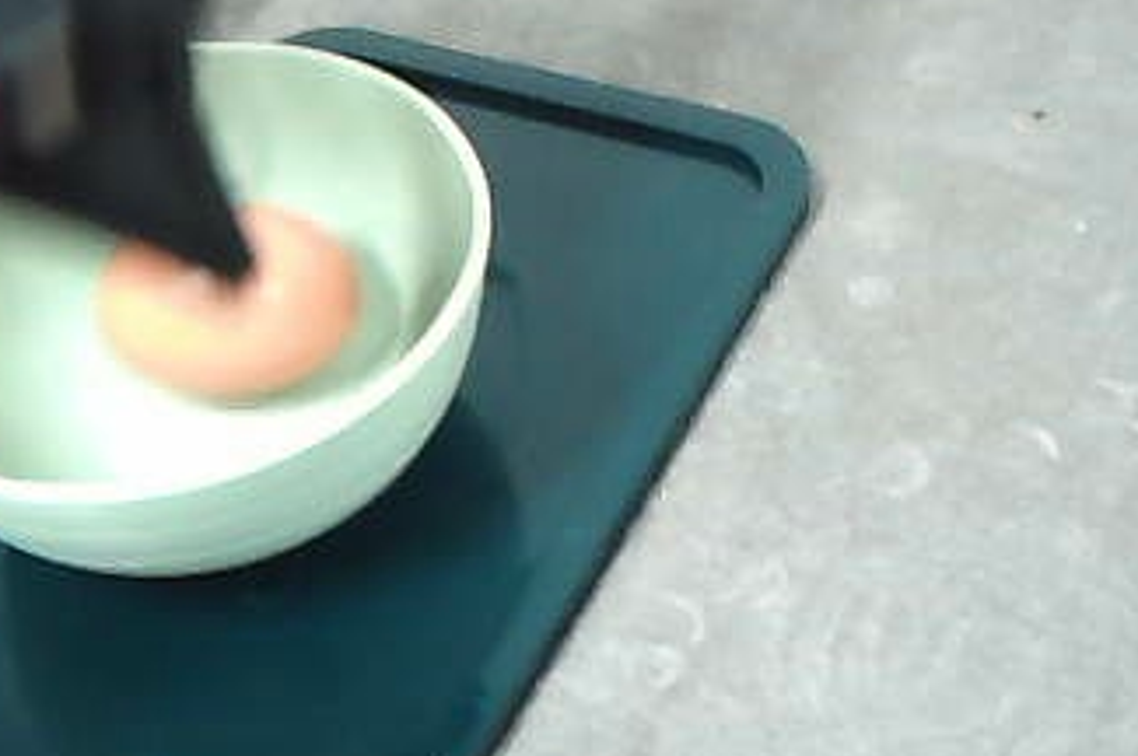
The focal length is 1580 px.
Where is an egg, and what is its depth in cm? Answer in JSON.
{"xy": [208, 337], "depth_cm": 33.7}
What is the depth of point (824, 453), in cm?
34.8
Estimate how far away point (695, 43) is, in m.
0.44
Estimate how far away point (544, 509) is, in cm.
34.1
